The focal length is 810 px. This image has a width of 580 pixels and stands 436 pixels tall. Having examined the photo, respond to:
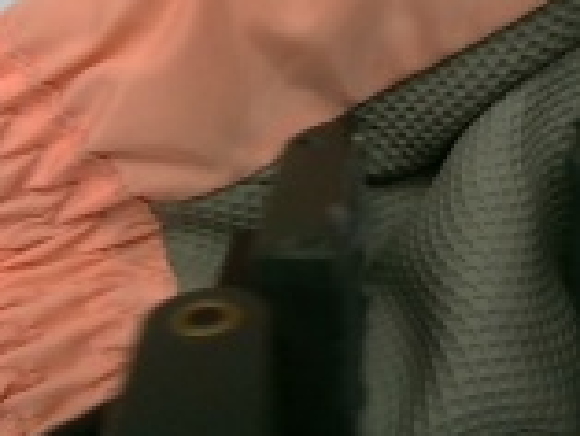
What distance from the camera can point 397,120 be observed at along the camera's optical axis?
10.8 cm

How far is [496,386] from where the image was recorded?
0.291 ft

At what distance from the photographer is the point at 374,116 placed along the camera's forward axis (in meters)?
0.108

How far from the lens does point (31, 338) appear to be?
0.108 meters

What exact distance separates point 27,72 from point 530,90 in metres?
0.068

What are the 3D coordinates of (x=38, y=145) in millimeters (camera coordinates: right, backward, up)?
(-33, -113, 10)

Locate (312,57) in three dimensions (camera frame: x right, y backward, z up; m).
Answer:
(0.003, -0.102, 0.021)

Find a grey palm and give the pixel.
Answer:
(504, 227)

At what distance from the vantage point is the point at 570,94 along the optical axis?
0.102 meters

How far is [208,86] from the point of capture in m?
0.107

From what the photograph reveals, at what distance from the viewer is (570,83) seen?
102mm

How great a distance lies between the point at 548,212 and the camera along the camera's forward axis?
96 mm
